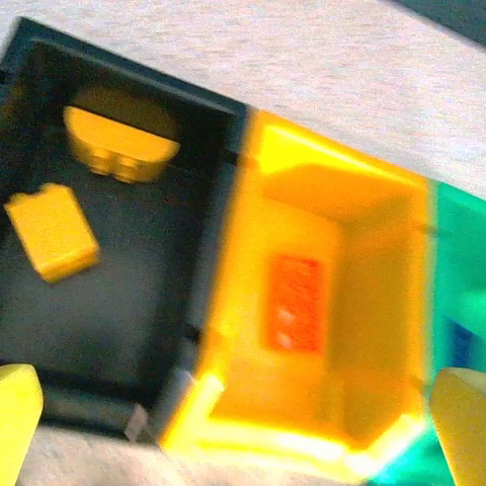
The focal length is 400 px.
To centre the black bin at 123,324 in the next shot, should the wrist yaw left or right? left
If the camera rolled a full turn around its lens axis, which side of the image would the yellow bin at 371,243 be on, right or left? right
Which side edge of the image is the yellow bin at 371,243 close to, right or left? right
